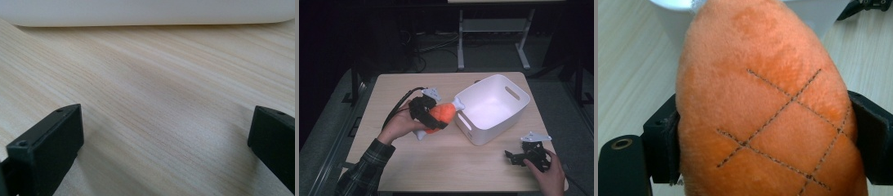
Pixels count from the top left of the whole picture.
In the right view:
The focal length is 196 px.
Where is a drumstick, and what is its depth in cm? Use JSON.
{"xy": [760, 110], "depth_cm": 6.4}
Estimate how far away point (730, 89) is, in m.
0.07
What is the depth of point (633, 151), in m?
0.06
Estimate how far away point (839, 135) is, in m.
0.07
